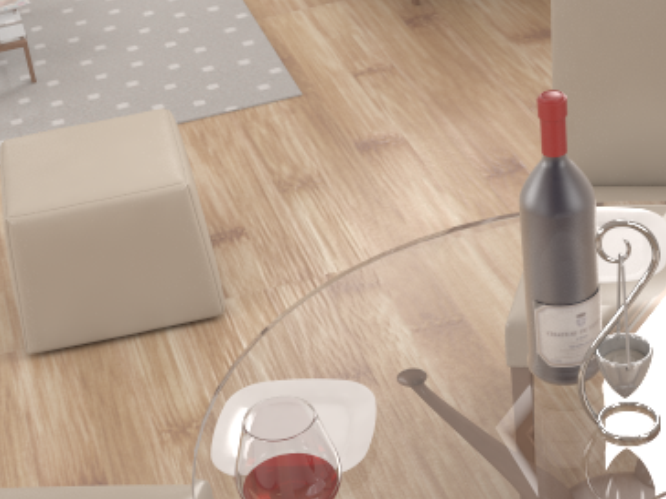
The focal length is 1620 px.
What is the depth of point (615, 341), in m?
2.081
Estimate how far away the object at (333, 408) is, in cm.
227.7
